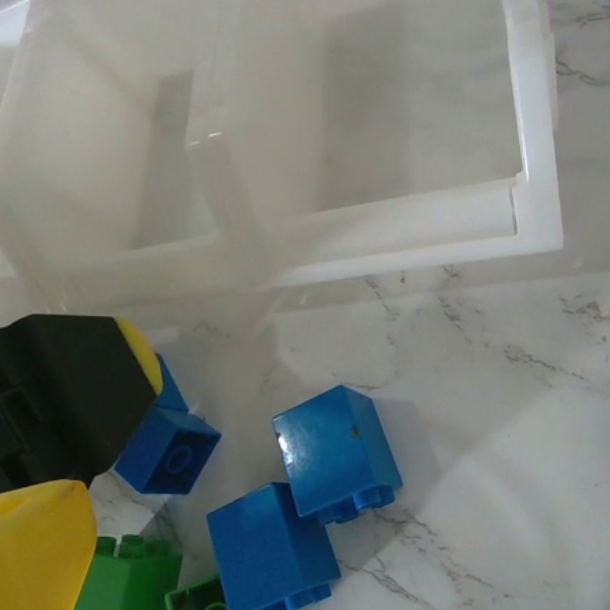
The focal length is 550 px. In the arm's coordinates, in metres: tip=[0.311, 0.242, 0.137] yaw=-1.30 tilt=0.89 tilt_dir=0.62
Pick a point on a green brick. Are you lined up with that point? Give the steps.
Green brick: pixel (129, 581)
Where the gripper would land if it went straight down: (491, 521)
Error right in the image ≈ -0.137 m
Error up in the image ≈ -0.023 m
Image right, in the arm's axes = (cos(yaw), sin(yaw)) = (cos(-1.30), sin(-1.30)) = (0.267, -0.964)
Image up, in the arm's axes = (-sin(yaw), cos(yaw)) = (0.964, 0.267)
Move = error right × image right + error up × image up = -0.137 × (0.267, -0.964) + (-0.023) × (0.964, 0.267) = (-0.059, 0.126) m
Goal = tip + move = (0.311, 0.242) + (-0.059, 0.126) = (0.252, 0.368) m
Distance to move = √((-0.059)² + 0.126²) = 0.139 m
Lined up (within 0.02 m)? 0.139 ≥ 0.02, so no
